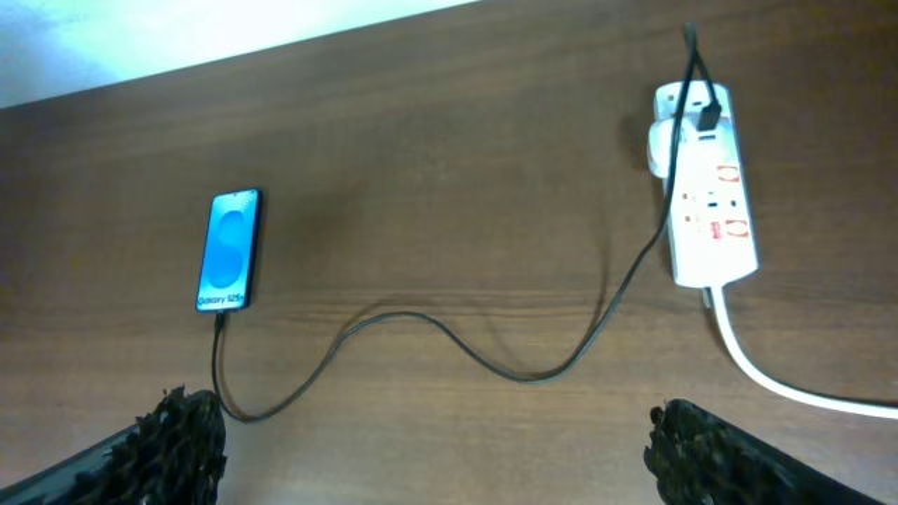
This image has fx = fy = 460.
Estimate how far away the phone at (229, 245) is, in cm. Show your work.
Real size ~ 15.6 cm
Opposite edges: (221, 310), (236, 193)
Size in the image = sqrt((236 - 221)**2 + (310 - 193)**2) = 118 px
Depth = focal length * real size / size in the image = 460 * 15.6 / 118 = 60.8 cm
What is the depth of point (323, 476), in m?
0.462
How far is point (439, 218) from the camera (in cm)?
51.9
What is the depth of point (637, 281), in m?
0.439
